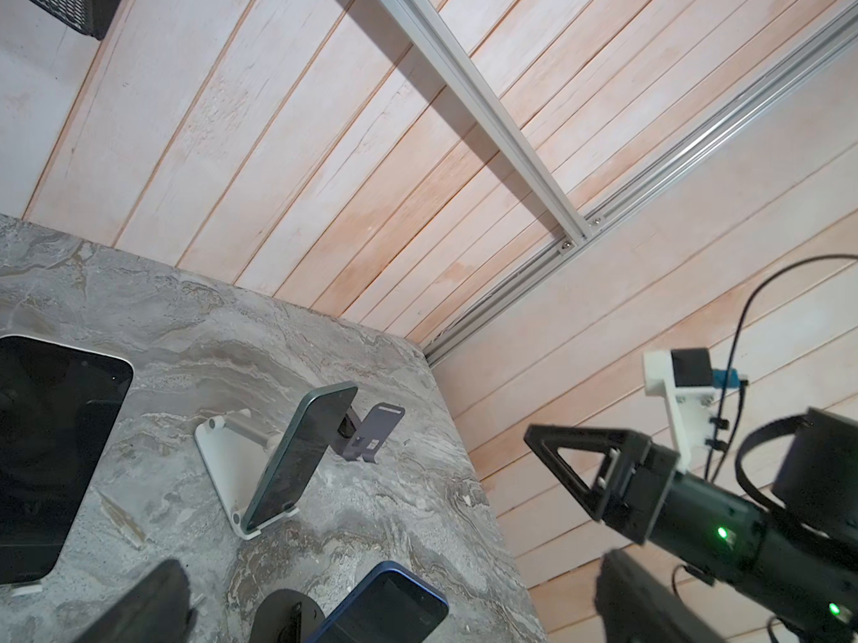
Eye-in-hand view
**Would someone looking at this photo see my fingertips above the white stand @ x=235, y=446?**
no

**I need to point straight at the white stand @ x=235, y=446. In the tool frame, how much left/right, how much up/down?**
6.1 in to the left, 8.1 in down

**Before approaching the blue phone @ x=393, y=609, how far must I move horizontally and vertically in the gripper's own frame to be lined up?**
0.2 in to the right, 8.5 in down

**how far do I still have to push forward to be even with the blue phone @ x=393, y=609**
5.2 in

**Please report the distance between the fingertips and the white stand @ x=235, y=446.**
15.0 in

